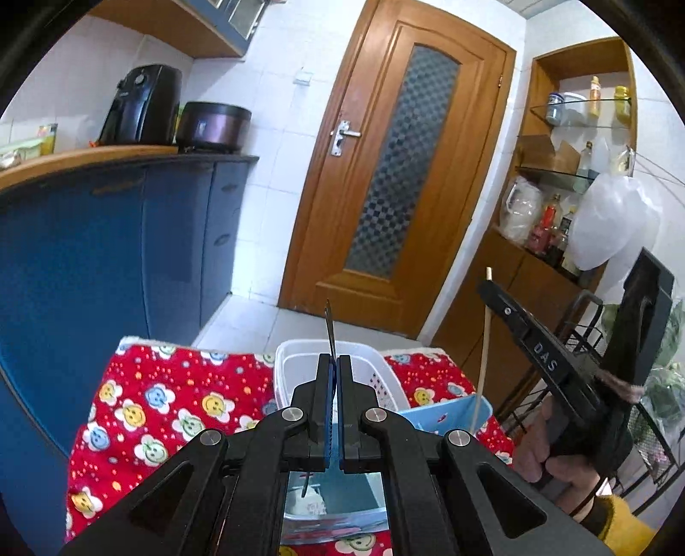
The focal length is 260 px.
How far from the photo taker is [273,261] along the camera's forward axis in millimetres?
1386

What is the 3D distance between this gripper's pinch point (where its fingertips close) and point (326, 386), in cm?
3.5

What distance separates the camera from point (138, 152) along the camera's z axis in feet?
1.22

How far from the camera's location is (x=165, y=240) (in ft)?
2.06

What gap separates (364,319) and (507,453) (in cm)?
123.4

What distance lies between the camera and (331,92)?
96.3 cm

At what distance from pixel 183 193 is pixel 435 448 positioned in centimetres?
82.3

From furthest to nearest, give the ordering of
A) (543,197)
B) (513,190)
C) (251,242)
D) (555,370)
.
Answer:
(251,242), (513,190), (543,197), (555,370)

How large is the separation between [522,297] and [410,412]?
2.972 ft

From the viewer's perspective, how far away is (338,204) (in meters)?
1.22

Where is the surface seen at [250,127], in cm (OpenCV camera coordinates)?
(-42.0, -80.5, 105.2)

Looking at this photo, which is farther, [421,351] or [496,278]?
[496,278]

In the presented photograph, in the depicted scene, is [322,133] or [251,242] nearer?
[322,133]

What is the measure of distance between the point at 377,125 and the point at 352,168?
24.8cm

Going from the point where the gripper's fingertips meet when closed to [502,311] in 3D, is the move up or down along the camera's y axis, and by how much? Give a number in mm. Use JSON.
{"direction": "up", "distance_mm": 21}

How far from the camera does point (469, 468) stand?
0.172 feet

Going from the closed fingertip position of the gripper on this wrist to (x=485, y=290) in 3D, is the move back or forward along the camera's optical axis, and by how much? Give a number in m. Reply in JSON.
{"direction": "forward", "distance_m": 0.065}

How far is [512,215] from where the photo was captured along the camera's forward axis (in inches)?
37.99

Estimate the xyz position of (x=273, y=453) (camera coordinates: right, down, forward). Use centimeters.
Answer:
(-1.8, 4.4, 6.2)

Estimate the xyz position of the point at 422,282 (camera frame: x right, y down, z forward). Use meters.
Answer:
(0.470, -0.061, 1.405)

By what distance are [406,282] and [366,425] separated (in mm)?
1386

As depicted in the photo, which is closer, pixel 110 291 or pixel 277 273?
pixel 110 291

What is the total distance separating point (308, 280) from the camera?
4.605 feet

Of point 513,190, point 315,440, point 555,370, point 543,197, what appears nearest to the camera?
point 315,440

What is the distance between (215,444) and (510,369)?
1.02 metres

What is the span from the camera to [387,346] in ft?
4.78

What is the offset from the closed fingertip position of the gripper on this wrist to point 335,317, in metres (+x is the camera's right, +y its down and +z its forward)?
(-0.008, 0.107, 1.381)
